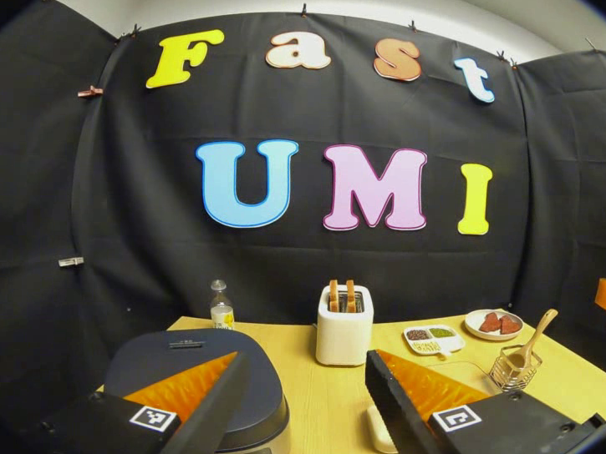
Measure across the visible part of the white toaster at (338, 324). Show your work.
Real size ≈ 11.8 cm
Edges: (316, 324), (371, 326)
Apparent size = sqrt((371 - 316)^2 + (326 - 324)^2) = 55 px
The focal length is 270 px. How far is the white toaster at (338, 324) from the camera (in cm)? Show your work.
Depth = focal length * real size / apparent size = 270 * 11.8 / 55 = 57.9 cm
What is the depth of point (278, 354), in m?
0.621
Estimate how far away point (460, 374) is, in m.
0.463
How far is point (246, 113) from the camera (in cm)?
79.1
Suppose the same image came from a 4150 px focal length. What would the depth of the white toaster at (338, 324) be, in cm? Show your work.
Depth = focal length * real size / apparent size = 4150 * 11.8 / 55 = 890.4 cm
